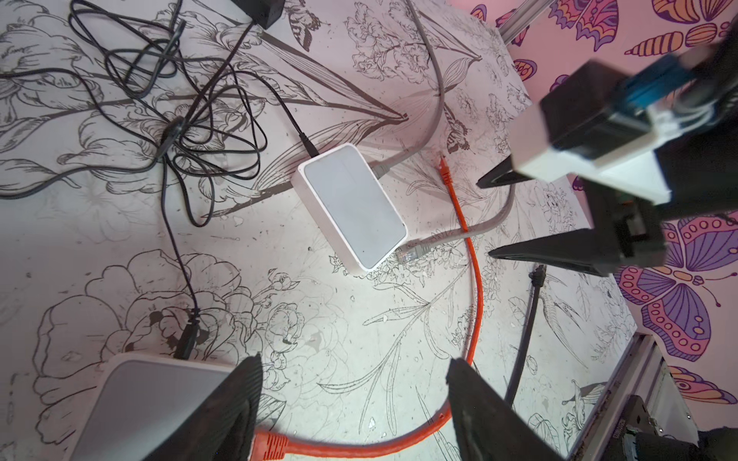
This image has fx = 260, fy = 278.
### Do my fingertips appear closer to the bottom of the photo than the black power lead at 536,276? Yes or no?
yes

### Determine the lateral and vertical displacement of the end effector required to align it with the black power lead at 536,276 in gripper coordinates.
right: 10.6 inches; down: 5.6 inches

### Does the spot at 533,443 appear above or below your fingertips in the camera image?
below

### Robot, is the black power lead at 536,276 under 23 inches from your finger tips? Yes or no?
yes

